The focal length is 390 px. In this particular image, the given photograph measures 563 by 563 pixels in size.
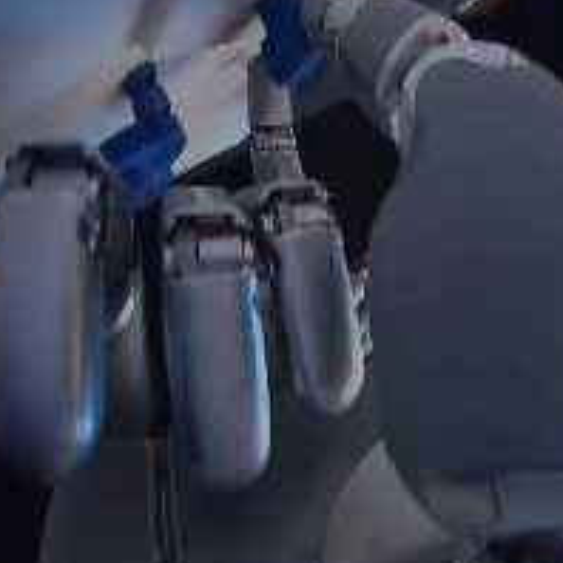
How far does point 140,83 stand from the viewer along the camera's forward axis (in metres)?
0.129

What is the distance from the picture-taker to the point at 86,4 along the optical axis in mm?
81

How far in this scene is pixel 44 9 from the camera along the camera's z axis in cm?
7.3

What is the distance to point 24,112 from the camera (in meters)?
0.102

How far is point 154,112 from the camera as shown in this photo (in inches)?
5.16

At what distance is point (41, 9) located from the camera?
7.3cm

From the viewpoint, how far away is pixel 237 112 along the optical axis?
0.844 feet

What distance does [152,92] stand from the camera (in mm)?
130
